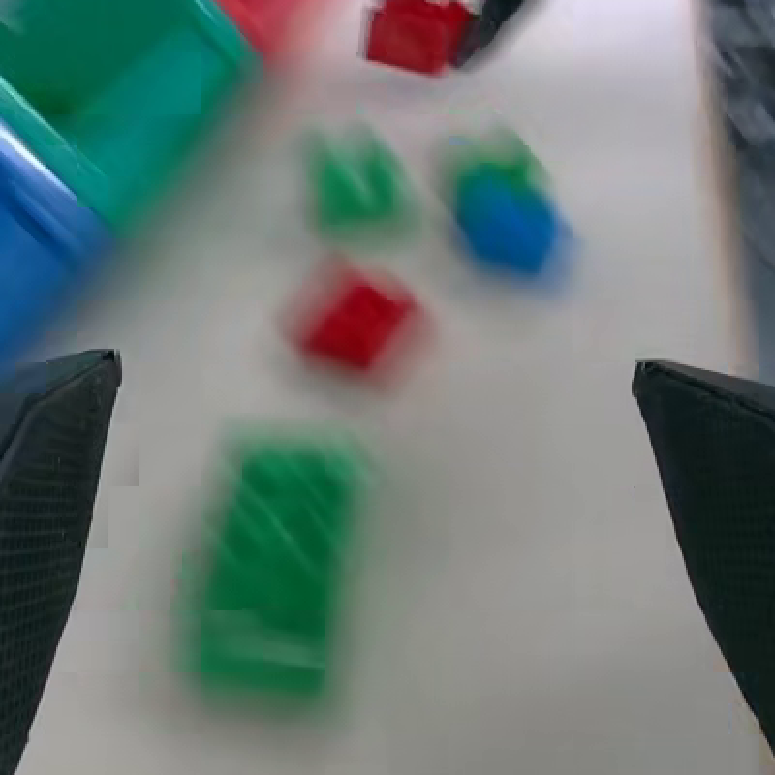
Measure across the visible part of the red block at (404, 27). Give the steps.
Physical span: about 4.0 cm
Edges: (370, 19), (458, 41)
Span in pixels = sqrt((458 - 370)^2 + (41 - 19)^2) = 91 px
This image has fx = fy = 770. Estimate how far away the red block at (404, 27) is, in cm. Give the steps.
Depth = focal length * physical span / span in pixels = 770 * 4.0 / 91 = 33.8 cm
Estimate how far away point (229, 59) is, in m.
0.285
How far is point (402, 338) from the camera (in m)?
0.240
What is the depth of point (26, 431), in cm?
7.1
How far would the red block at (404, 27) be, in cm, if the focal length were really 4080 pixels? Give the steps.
Depth = focal length * physical span / span in pixels = 4080 * 4.0 / 91 = 179.3 cm
